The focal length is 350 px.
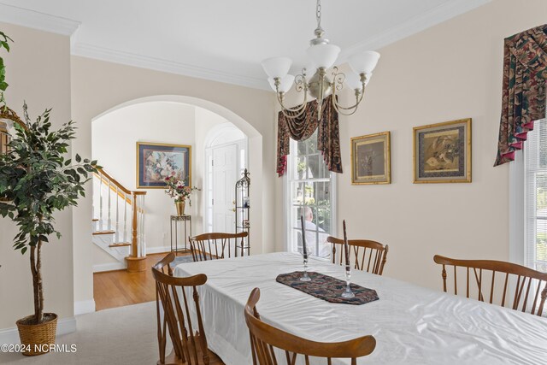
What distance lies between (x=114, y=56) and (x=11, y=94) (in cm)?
119

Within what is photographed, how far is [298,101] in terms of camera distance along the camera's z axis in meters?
4.71

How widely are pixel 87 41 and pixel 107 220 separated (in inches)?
135

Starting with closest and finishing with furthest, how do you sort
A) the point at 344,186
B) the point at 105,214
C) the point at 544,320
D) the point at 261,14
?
1. the point at 544,320
2. the point at 261,14
3. the point at 344,186
4. the point at 105,214

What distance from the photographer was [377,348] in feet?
4.25

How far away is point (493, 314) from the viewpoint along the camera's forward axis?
1636 millimetres

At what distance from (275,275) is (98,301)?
287 cm

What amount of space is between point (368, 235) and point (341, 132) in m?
1.20

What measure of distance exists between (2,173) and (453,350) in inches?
118

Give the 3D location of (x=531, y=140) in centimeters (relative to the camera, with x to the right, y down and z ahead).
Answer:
(183, -30, 250)

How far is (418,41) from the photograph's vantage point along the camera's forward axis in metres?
3.24

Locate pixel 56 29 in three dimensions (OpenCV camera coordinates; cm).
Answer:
(-199, -141, 324)

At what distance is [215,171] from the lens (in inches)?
276

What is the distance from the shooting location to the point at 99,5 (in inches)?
116

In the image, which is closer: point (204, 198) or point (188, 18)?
point (188, 18)

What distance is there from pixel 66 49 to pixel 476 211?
388 centimetres

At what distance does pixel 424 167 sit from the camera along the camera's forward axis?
3.15m

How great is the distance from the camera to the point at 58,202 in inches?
104

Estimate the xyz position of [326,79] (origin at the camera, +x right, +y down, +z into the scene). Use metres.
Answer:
(0.33, -0.64, 2.21)

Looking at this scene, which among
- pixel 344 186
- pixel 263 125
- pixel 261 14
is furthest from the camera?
pixel 263 125

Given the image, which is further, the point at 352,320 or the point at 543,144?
the point at 543,144

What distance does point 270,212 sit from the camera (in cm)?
507

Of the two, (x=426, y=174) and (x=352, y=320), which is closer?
(x=352, y=320)
